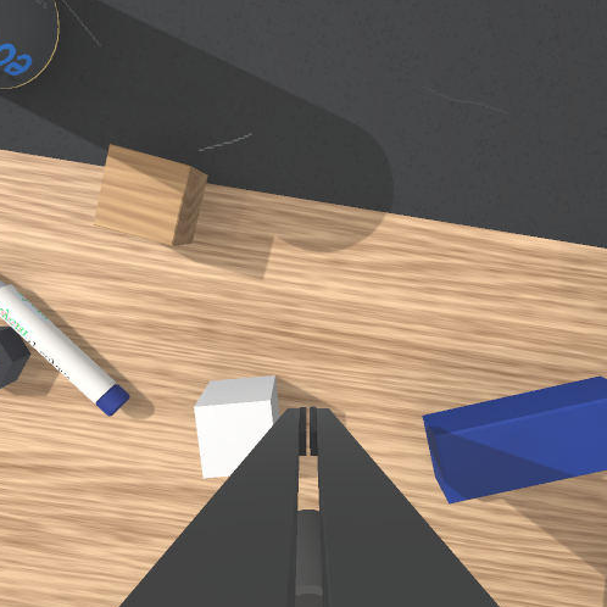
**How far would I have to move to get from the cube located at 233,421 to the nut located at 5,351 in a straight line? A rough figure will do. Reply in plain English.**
roughly 4 inches

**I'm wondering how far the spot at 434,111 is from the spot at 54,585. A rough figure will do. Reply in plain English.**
Approximately 11 inches.

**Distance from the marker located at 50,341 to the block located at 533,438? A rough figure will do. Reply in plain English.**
About 8 inches, straight-line.

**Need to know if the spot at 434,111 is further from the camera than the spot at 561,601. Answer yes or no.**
no

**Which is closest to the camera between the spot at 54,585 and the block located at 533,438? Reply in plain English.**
The block located at 533,438 is closer.

